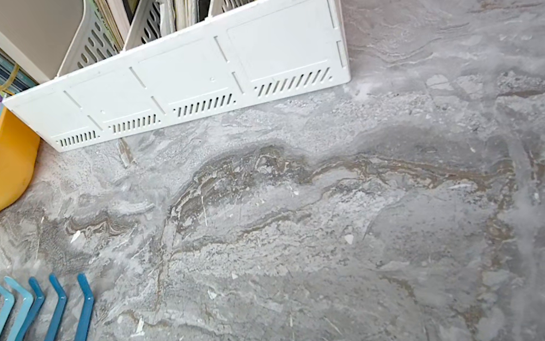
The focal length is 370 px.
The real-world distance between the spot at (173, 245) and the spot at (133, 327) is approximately 2.5 inches.
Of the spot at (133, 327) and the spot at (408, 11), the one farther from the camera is the spot at (408, 11).
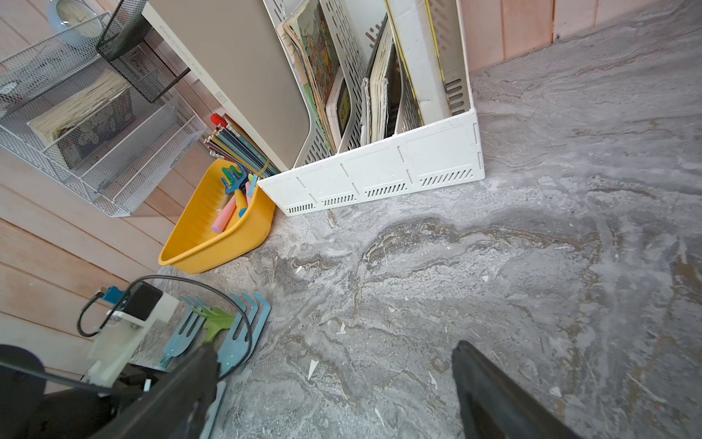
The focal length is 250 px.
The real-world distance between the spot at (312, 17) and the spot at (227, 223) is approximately 17.5 inches.
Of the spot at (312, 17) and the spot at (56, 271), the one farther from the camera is the spot at (56, 271).
